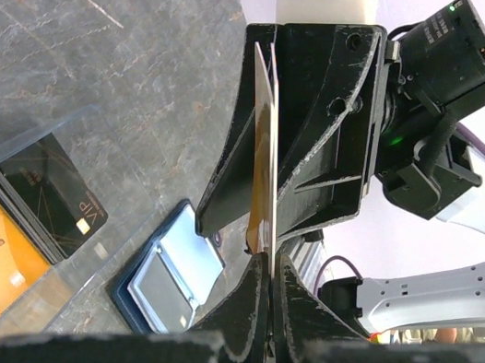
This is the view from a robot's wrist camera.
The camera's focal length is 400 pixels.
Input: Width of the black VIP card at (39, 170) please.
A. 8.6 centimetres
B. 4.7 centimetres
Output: B
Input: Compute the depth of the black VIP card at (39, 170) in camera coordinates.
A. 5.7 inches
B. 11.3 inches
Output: B
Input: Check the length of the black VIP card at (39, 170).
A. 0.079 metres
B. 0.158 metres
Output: A
